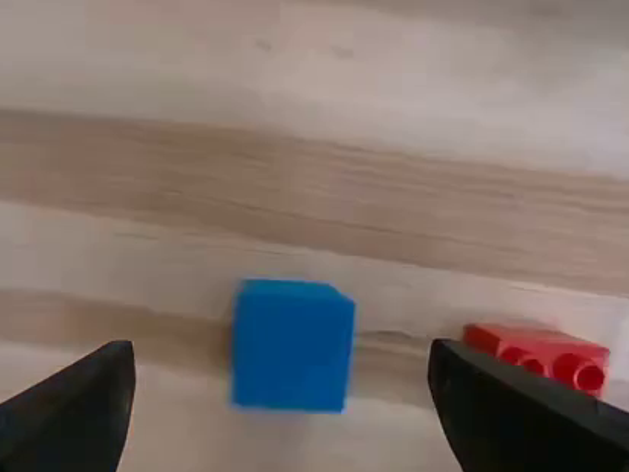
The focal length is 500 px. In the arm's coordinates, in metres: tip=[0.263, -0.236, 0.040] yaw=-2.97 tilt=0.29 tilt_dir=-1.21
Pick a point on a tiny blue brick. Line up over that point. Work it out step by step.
Tiny blue brick: pixel (294, 314)
Spot straight below the gripper: (287, 342)
Offset right in the image ≈ 0.001 m
Offset up in the image ≈ 0.007 m
Image right, in the arm's axes = (cos(yaw), sin(yaw)) = (cos(-2.97), sin(-2.97)) = (-0.985, -0.171)
Image up, in the arm's axes = (-sin(yaw), cos(yaw)) = (0.171, -0.985)
Move = offset right × image right + offset up × image up = 0.001 × (-0.985, -0.171) + 0.007 × (0.171, -0.985) = (0.000, -0.007) m
Target = tip + move = (0.263, -0.236) + (0.000, -0.007) = (0.263, -0.243) m
Length of the move = √(0.000² + (-0.007)²) = 0.007 m
Lined up to begin with (within 0.02 m)? 0.007 < 0.02, so yes
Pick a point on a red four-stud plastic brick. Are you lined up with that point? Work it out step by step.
Red four-stud plastic brick: pixel (555, 355)
Spot straight below the gripper: (287, 342)
Offset right in the image ≈ 0.074 m
Offset up in the image ≈ -0.006 m
Image right, in the arm's axes = (cos(yaw), sin(yaw)) = (cos(-2.97), sin(-2.97)) = (-0.985, -0.171)
Image up, in the arm's axes = (-sin(yaw), cos(yaw)) = (0.171, -0.985)
Move = offset right × image right + offset up × image up = 0.074 × (-0.985, -0.171) + (-0.006) × (0.171, -0.985) = (-0.074, -0.007) m
Target = tip + move = (0.263, -0.236) + (-0.074, -0.007) = (0.189, -0.243) m
Length of the move = √((-0.074)² + (-0.007)²) = 0.074 m
Lined up (within 0.02 m)? 0.074 ≥ 0.02, so no
